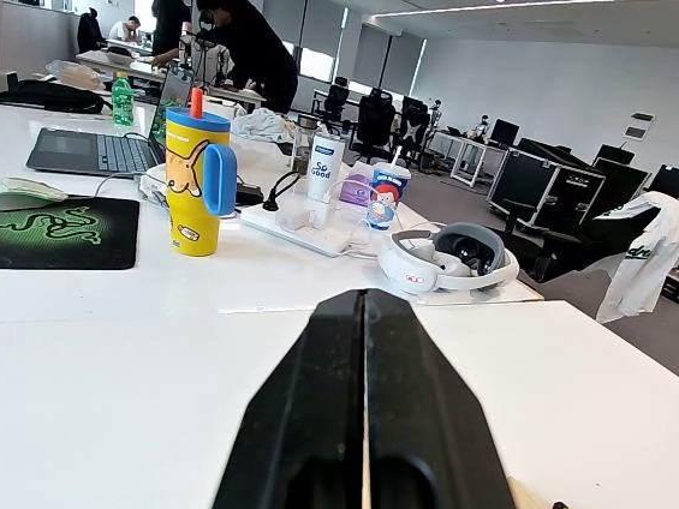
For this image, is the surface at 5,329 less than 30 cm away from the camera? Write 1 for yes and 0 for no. 0
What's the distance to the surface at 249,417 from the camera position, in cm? 6.1
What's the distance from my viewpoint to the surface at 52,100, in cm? 124.1
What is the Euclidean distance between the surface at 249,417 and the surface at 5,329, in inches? 17.8
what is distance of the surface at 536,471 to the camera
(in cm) 34.7
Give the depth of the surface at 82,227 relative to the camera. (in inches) 23.8
